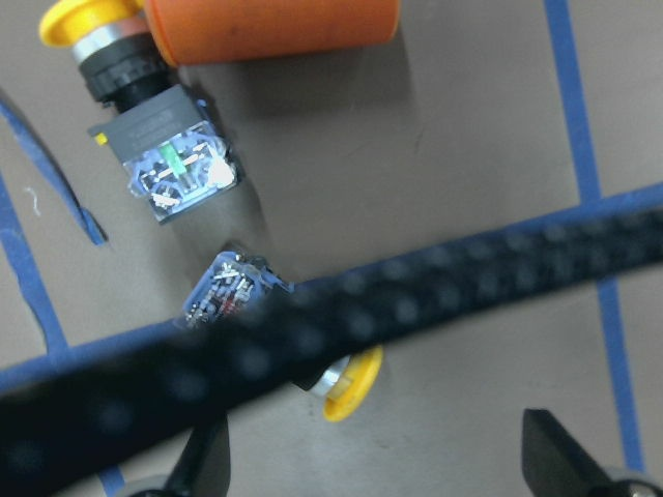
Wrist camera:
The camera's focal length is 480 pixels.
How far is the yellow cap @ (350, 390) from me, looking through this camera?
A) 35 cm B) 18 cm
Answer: B) 18 cm
